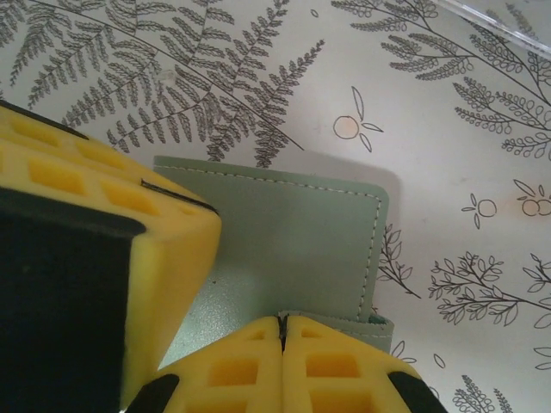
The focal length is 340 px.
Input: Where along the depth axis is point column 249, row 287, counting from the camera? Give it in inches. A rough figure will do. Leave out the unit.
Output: 4
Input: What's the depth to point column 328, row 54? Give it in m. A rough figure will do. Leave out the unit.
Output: 0.11
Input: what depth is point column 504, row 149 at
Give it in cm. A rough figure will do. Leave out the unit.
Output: 11
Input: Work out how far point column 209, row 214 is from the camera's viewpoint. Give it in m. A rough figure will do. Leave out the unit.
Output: 0.08
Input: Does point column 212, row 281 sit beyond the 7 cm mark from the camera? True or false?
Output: true
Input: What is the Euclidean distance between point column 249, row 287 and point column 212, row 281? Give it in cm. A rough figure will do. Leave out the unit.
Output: 1
